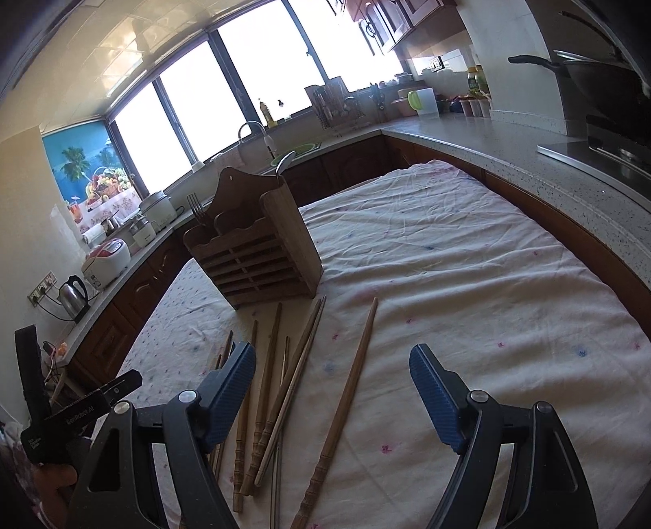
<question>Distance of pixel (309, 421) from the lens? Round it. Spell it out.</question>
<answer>Eighteen centimetres.</answer>
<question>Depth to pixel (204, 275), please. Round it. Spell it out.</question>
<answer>Fifty-three centimetres.</answer>
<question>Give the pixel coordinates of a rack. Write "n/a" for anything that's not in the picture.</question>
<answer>(259, 253)</answer>
